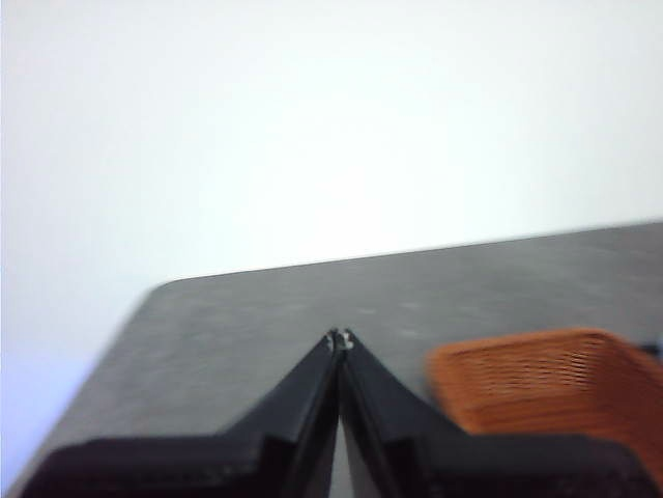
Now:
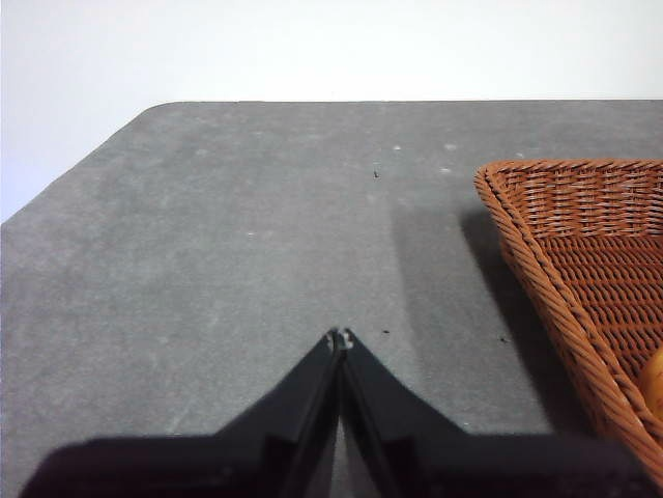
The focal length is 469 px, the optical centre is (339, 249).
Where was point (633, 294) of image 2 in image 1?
hidden
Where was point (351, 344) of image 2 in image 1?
on the gripper
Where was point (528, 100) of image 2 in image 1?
[474, 245]
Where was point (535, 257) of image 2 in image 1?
hidden
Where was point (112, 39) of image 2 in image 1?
[115, 238]
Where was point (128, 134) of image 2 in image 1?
[132, 321]
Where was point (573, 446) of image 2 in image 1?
on the gripper
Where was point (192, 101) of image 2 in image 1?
[186, 278]
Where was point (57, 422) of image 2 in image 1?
out of view
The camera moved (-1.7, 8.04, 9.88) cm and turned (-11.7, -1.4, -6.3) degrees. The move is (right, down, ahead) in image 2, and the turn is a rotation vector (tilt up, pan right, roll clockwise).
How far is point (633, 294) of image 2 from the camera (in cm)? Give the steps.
Match in image 1: hidden, so can't triangulate
Depth by eye ≈ 31.7 cm
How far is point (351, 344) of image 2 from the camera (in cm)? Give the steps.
Match in image 1: it moves with the camera, so can't triangulate
Depth by eye ≈ 11.8 cm
